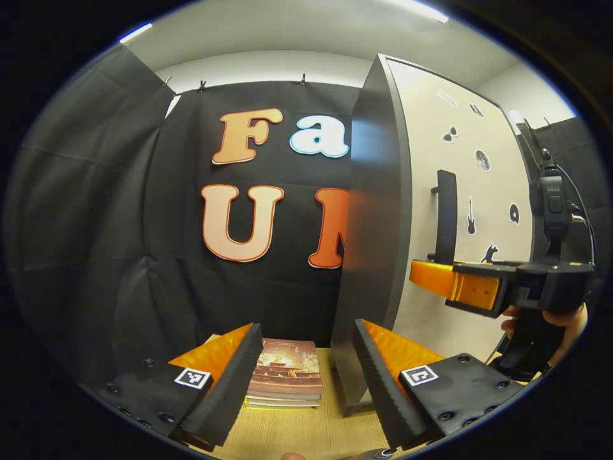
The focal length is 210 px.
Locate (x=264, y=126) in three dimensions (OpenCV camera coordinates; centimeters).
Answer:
(-17.3, -49.1, 72.9)

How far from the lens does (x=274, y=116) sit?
0.74m

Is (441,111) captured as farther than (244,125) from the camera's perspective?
No

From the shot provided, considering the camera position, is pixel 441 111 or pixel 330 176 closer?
pixel 441 111

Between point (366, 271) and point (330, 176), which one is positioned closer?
point (366, 271)

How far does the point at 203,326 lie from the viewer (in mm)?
721

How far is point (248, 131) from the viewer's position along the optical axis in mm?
725

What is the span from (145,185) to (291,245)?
0.69 meters

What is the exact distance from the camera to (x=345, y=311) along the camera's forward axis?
18.41 inches

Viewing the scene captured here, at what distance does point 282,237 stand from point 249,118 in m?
0.60

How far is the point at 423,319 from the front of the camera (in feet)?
0.77

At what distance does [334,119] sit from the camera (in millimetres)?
742

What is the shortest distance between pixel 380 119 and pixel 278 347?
684 mm

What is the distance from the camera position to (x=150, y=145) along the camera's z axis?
644 mm

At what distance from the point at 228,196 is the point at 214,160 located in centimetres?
19.4

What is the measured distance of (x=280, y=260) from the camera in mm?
701

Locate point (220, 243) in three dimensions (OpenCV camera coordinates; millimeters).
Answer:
(-320, 58, 705)
